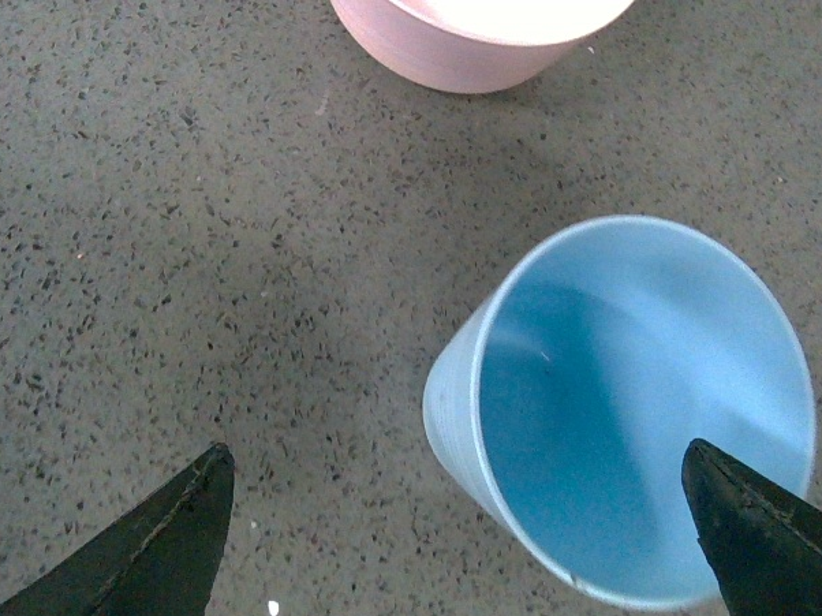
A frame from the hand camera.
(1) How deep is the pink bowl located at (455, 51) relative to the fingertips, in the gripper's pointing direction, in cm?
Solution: 10.2
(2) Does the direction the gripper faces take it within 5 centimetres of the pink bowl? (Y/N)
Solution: N
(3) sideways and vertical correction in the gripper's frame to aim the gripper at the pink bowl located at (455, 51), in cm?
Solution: right: 0.5 and up: 6.2
